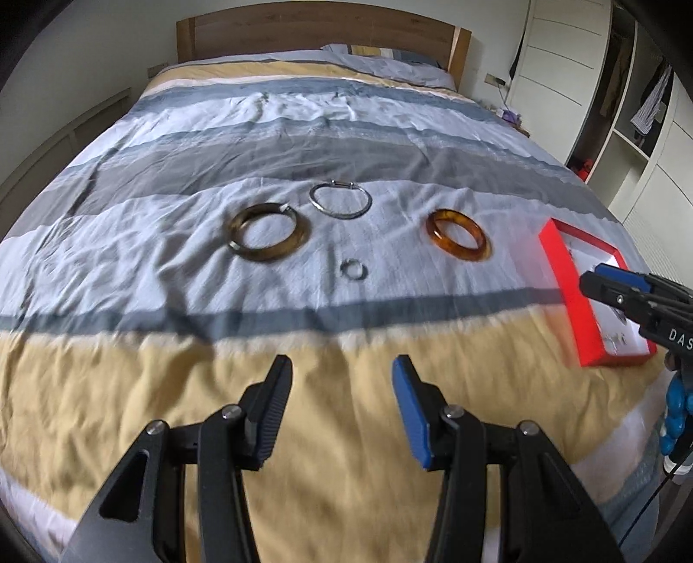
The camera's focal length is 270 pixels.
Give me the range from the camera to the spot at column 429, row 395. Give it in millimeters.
It's 88 mm away.
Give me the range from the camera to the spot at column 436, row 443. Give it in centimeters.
Its depth is about 6.7 cm.
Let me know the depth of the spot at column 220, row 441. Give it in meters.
0.061 m or so.
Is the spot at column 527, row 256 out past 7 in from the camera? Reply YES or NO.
YES
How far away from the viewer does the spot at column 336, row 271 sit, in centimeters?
21.9 cm, roughly.
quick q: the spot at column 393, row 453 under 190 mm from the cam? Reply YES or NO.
YES
